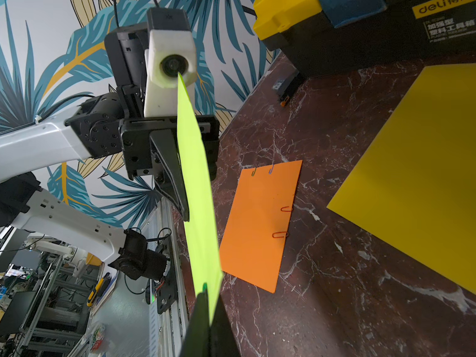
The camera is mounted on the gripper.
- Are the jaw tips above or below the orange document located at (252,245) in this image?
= below
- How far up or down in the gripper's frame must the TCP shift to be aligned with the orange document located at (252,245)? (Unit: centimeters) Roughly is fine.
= down 17
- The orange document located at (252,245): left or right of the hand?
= right
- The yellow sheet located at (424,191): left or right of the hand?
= right
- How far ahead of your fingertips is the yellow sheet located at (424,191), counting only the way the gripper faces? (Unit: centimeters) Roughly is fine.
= 14
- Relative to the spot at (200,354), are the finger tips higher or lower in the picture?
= higher
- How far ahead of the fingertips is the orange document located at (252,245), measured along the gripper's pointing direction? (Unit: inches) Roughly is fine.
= 9
